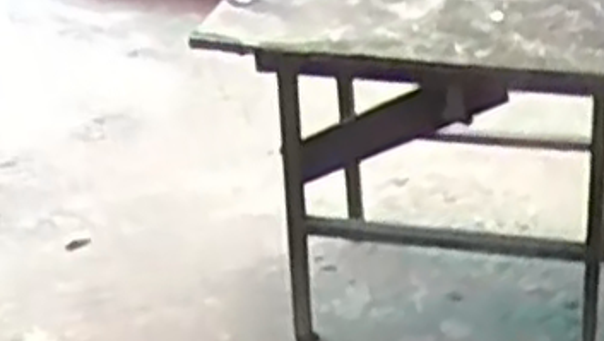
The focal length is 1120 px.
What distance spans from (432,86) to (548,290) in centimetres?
70.4

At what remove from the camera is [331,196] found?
2545 mm

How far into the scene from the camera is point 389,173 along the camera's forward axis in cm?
242.2

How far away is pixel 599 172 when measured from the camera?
1.875 m

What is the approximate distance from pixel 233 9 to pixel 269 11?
0.061 m

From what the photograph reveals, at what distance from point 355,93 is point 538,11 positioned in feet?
1.061

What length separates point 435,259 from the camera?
7.895 ft

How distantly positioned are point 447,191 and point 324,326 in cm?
44.2

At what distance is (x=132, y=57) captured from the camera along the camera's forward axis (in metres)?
2.814

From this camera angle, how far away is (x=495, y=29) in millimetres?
1736

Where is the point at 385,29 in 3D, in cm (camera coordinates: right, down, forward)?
(13.0, -22.0, 174.5)

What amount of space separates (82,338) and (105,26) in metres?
0.914

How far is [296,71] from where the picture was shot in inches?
69.81

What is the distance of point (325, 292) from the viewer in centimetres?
234.7

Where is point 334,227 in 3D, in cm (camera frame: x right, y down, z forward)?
(5.8, 9.9, 198.4)

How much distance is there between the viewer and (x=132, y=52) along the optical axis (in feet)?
9.264

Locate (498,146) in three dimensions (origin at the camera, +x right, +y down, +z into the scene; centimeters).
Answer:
(42.7, -5.1, 241.0)
